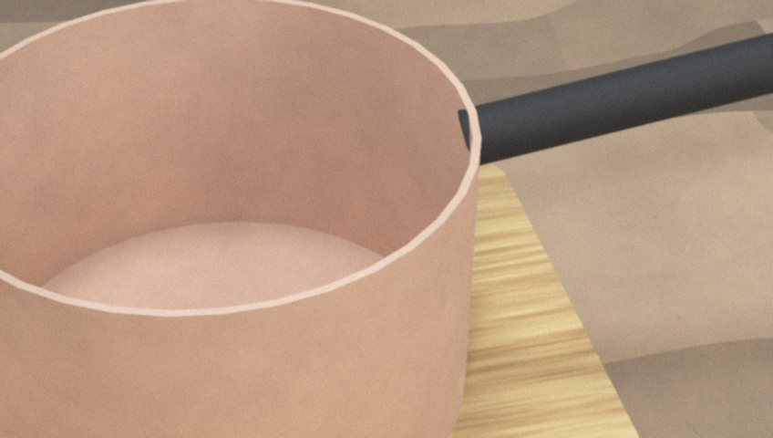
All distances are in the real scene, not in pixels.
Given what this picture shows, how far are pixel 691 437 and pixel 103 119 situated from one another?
0.27 metres

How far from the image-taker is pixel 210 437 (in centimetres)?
57.2

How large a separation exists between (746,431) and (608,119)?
13.5cm

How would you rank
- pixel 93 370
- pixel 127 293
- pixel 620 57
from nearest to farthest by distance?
1. pixel 93 370
2. pixel 127 293
3. pixel 620 57

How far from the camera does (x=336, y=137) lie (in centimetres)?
71.9

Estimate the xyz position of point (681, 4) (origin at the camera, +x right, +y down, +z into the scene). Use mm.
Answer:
(157, -115, 917)

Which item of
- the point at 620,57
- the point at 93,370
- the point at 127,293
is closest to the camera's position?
the point at 93,370

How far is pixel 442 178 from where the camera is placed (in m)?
0.68

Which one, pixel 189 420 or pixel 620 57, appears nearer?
pixel 189 420

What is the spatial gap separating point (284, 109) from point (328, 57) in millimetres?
36

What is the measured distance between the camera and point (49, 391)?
575 millimetres

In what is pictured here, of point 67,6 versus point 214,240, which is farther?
point 67,6

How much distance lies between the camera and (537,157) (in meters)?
0.81

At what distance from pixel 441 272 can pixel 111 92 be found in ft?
0.62

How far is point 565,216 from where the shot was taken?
30.25 inches

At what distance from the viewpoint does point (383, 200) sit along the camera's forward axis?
721 millimetres

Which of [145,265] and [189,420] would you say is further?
[145,265]

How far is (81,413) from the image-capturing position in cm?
57.4

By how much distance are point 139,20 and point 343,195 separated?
11.5 centimetres

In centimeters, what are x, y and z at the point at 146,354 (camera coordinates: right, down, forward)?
(-7.7, 4.3, 54.9)

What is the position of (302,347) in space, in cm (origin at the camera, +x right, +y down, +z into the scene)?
(-2.7, 4.2, 55.7)

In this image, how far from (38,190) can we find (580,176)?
0.25 m

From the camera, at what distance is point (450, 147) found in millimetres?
660
